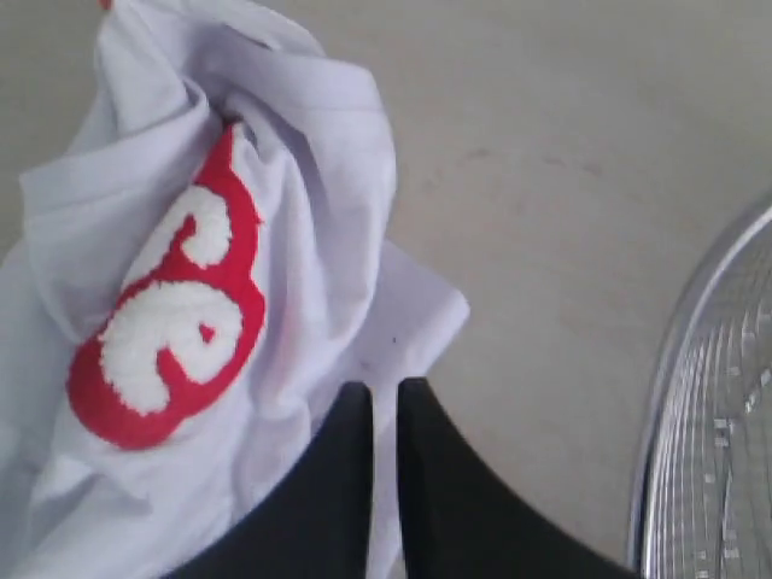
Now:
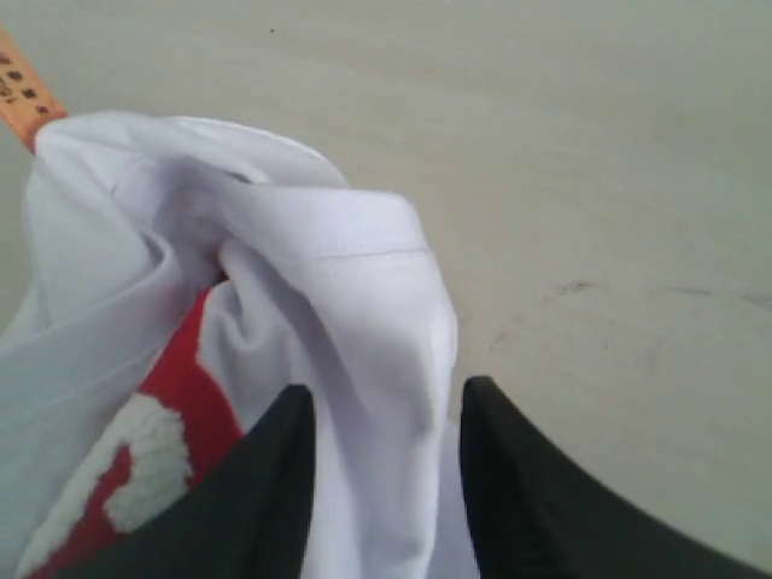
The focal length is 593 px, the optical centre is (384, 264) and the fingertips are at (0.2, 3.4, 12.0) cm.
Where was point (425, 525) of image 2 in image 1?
[368, 285]
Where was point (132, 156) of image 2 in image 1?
[172, 18]
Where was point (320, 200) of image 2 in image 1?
[317, 67]
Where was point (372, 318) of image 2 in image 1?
[347, 153]
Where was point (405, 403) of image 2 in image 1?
[363, 214]
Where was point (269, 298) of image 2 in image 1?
[275, 134]
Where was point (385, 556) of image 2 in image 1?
[342, 300]
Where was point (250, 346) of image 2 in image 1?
[264, 164]
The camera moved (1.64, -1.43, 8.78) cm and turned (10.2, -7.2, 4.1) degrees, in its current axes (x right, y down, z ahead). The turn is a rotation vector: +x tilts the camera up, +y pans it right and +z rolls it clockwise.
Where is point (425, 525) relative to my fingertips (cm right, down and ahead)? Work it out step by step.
Match in image 1: (368, 285)
Lens distortion: small
Without the rotation = (368, 285) rotated by (-10.2, 7.2, -4.1) degrees = (449, 391)
Disparity in y = 391 - 525 = -134 px
Pixels from centre = 391 - 264 = 127 px
Depth = (focal length · move down - pixels from centre · move ahead) / disparity = (593 · (-1.43) - 127 · 8.78) / (-134) = (-847.99 - 1115.06) / (-134) = -1963.05 / (-134) = 14.6 cm
Right of the camera = (x - centre x) · depth / focal length = (425 - 384) · 14.6 / 593 = 1.0 cm
Down from the camera = (y - centre y) · depth / focal length = (525 - 264) · 14.6 / 593 = 6.4 cm
From the fingertips = (right, down, depth) - fingertips = (1.0, 6.4, 14.6) - (0.2, 3.4, 12.0) = (0.8, 3.0, 2.6) cm
Would closing now pinch that exact spot? no
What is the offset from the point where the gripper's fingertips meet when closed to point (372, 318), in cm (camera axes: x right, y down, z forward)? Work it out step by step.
Match in image 1: (347, 153)
Lens distortion: small
Without the rotation = (347, 153) rotated by (-10.2, 7.2, -4.1) degrees = (418, 260)
Disparity in y = 260 - 318 = -58 px
Pixels from centre = 260 - 264 = -4 px
Depth = (focal length · move down - pixels from centre · move ahead) / disparity = (593 · (-1.43) - (-4) · 8.78) / (-58) = (-847.99 - (-35.12)) / (-58) = -812.87 / (-58) = 14.0 cm
Right of the camera = (x - centre x) · depth / focal length = (372 - 384) · 14.0 / 593 = -0.3 cm
Down from the camera = (y - centre y) · depth / focal length = (318 - 264) · 14.0 / 593 = 1.3 cm
From the fingertips = (right, down, depth) - fingertips = (-0.3, 1.3, 14.0) - (0.2, 3.4, 12.0) = (-0.5, -2.1, 2.0) cm
Would closing now pinch that exact spot? no
